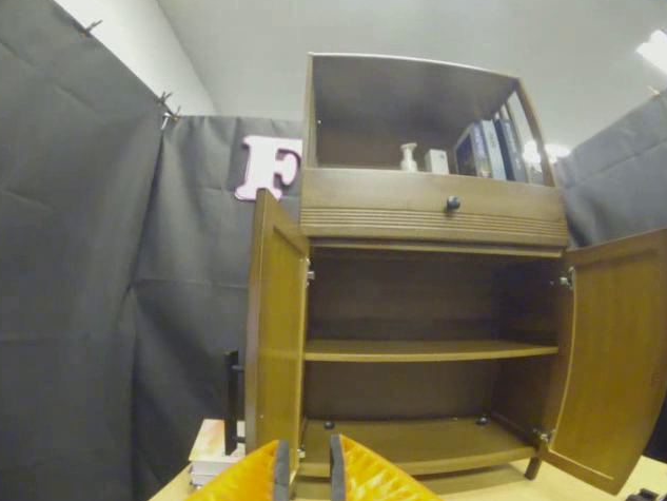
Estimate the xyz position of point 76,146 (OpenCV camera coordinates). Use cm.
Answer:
(-69.3, -34.9, 68.8)

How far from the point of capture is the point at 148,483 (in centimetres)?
77.6

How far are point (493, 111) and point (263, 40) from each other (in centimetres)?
150.7

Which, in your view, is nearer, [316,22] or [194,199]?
[194,199]

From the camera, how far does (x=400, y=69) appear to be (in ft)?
2.448

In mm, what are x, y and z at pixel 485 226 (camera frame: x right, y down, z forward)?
(272, -53, 560)

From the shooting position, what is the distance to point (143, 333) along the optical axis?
92.2cm

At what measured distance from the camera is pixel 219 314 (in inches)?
38.73

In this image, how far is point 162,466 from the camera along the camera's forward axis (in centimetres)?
82.6

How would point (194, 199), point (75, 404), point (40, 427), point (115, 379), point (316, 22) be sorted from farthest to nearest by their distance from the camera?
point (316, 22) > point (194, 199) > point (115, 379) > point (75, 404) > point (40, 427)

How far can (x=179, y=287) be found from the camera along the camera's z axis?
3.211ft

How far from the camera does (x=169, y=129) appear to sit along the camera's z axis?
1.150 meters

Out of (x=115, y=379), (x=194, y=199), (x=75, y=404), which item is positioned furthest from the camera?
(x=194, y=199)

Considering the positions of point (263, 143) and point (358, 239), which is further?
point (263, 143)

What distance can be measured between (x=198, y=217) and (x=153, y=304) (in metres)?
0.358

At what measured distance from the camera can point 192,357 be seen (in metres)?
0.935

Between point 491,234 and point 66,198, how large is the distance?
3.208 feet

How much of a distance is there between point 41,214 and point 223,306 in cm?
62.6

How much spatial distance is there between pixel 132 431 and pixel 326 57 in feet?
4.628

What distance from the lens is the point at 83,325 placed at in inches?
27.41

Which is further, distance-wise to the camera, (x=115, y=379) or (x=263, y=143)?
(x=263, y=143)

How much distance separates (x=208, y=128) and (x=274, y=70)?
103.4 centimetres

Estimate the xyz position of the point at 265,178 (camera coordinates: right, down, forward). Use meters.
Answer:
(-0.237, -0.290, 1.147)
